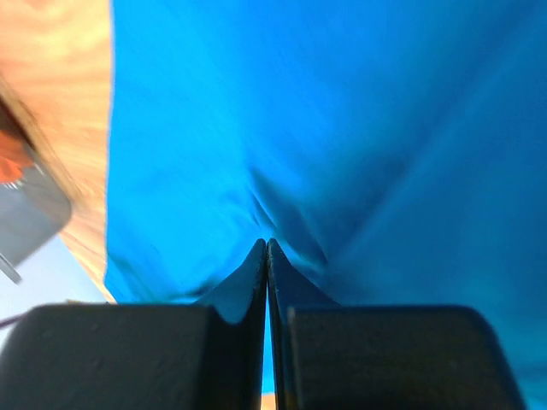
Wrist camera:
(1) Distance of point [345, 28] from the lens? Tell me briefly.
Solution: Estimated at 3.4 inches.
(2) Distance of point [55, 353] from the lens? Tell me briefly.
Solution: Estimated at 1.2 inches.
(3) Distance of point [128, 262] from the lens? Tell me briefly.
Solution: Estimated at 13.2 inches.
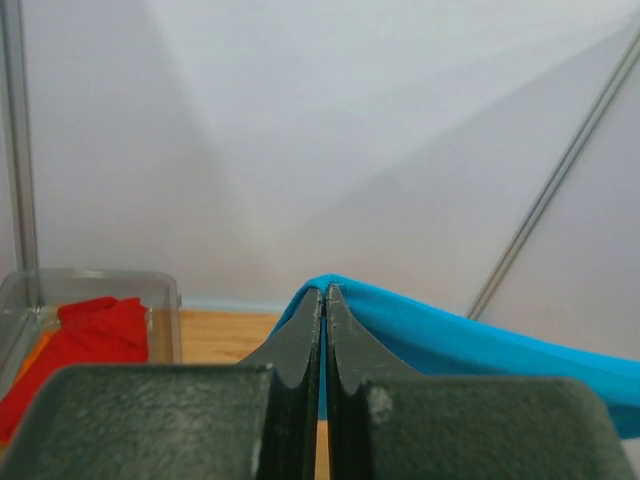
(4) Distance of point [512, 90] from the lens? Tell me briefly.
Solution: Estimated at 34.7 inches.
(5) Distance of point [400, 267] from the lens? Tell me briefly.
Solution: Estimated at 42.4 inches.
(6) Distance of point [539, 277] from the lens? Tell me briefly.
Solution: Estimated at 41.7 inches.
